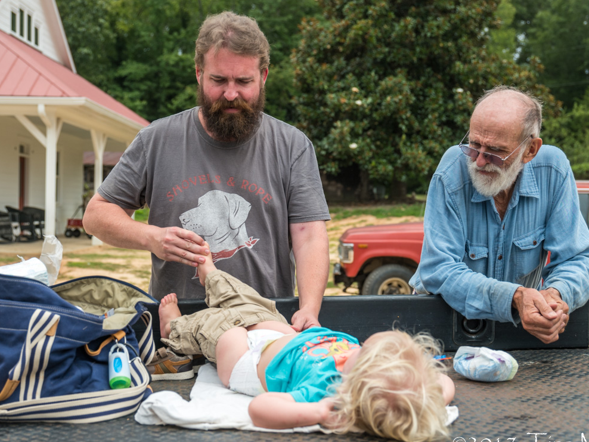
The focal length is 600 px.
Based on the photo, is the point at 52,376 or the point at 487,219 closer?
the point at 52,376

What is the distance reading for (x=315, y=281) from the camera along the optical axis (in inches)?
91.0

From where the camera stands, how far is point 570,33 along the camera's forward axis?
1605 inches

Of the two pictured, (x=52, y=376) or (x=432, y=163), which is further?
(x=432, y=163)

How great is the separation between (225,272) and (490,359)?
105 cm

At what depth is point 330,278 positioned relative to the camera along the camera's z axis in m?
11.0

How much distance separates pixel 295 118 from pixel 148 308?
24762 millimetres

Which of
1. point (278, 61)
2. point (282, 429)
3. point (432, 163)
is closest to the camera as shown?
point (282, 429)

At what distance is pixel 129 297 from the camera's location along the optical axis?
214 cm

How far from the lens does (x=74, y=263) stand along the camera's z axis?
11.5m

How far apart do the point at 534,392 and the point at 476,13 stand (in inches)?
744

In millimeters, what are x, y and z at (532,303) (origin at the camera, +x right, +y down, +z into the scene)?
(888, 307, 2246)

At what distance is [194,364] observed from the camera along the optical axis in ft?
7.06

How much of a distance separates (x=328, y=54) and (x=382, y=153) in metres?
3.87

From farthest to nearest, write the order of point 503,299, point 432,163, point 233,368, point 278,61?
point 278,61, point 432,163, point 503,299, point 233,368

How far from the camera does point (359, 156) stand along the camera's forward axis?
18724 mm

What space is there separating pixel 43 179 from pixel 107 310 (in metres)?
17.3

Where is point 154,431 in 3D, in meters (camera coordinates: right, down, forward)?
(-0.35, 0.53, 1.49)

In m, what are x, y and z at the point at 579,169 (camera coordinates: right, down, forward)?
(12.24, -2.23, 25.89)

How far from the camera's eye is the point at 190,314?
2225 mm

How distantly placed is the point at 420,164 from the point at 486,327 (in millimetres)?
16193

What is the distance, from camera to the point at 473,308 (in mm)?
2321

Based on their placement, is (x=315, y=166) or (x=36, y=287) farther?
(x=315, y=166)
